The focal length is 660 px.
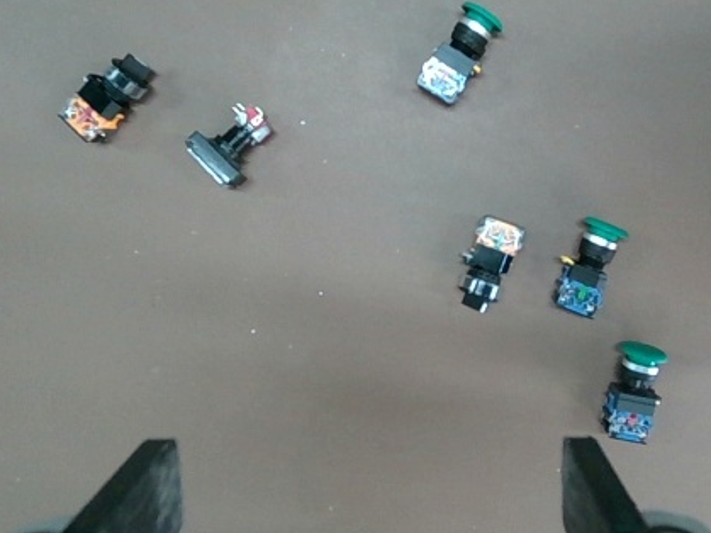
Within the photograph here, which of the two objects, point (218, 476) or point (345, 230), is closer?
point (345, 230)

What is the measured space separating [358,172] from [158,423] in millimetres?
280

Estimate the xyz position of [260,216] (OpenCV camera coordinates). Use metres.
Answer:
(-0.079, -0.043, 0.564)

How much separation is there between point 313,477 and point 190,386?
0.132 metres

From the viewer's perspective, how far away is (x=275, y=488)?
0.592m

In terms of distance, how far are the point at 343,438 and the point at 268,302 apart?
134 millimetres

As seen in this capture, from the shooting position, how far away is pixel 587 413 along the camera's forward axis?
55.2cm

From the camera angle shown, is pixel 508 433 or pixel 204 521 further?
pixel 204 521

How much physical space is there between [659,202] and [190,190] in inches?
15.49

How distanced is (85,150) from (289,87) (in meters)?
0.183

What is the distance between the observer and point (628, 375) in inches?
20.76

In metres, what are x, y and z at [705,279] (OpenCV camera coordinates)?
(0.293, 0.011, 0.526)

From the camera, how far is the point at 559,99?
1.713 feet

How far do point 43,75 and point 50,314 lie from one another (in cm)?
20.5

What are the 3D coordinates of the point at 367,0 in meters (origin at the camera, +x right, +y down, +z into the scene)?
(0.010, -0.220, 0.531)

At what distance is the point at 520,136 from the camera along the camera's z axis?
53.0 cm

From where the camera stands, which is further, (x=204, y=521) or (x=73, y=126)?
(x=204, y=521)

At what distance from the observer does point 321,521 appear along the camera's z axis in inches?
23.29

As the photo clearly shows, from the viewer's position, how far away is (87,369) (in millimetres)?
599

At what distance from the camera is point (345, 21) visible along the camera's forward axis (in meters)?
0.535

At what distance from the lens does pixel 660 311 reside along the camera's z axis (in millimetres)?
534
